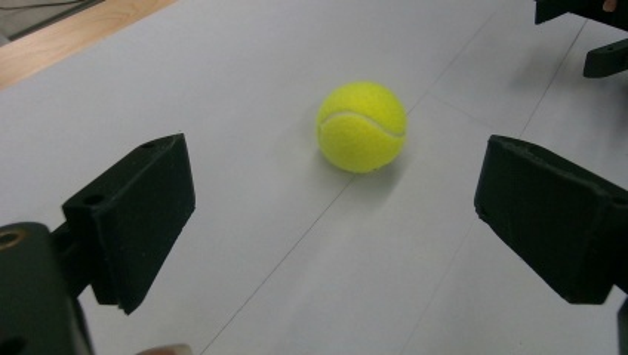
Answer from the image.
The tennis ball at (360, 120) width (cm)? I'd estimate 6.0 centimeters.
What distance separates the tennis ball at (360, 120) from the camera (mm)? 208 millimeters, roughly.
